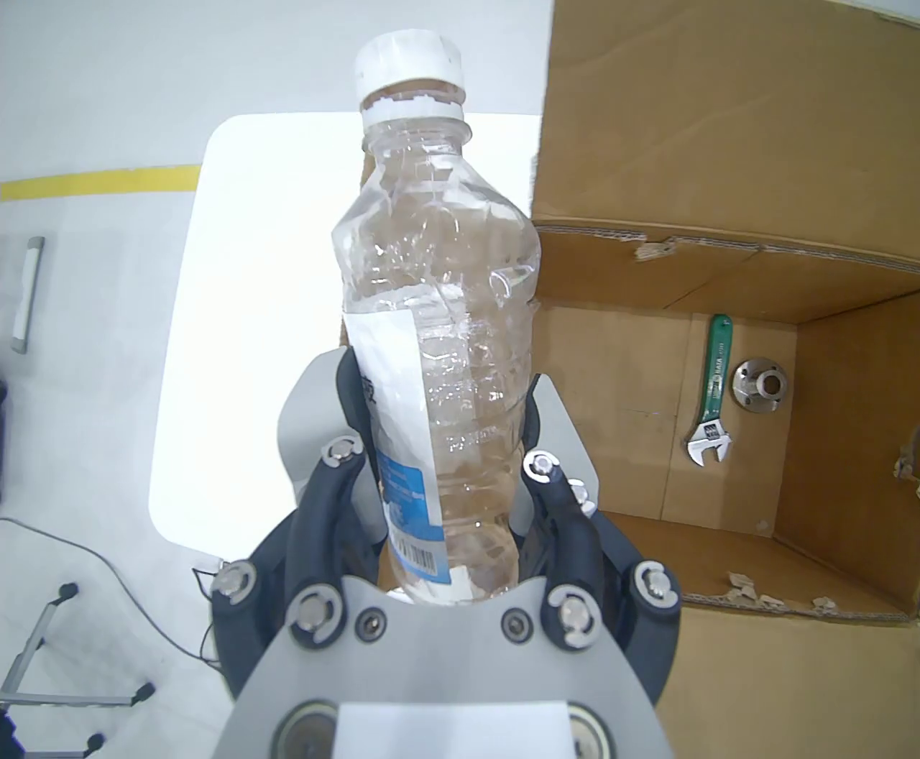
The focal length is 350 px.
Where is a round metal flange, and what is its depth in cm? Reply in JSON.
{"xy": [758, 383], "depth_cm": 33.2}
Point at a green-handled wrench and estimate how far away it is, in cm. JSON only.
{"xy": [710, 433], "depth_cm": 34.5}
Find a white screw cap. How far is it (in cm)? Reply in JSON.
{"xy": [391, 59], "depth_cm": 8.8}
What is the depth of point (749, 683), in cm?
19.2
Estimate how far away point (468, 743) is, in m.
0.05
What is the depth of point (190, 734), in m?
1.07
